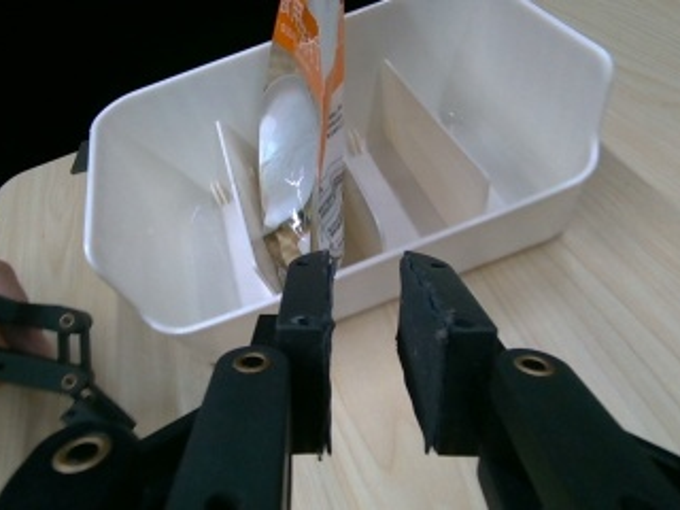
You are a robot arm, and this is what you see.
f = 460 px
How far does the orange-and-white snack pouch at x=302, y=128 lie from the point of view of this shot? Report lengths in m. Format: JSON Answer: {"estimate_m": 0.234}
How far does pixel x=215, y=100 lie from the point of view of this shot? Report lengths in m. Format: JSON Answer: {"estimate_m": 0.271}
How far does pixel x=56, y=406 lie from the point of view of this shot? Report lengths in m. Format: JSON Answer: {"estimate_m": 0.249}
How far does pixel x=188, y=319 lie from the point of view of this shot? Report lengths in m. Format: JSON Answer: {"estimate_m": 0.247}
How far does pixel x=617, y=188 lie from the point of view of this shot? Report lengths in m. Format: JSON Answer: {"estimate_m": 0.267}
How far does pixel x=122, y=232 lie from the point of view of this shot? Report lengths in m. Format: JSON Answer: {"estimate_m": 0.219}
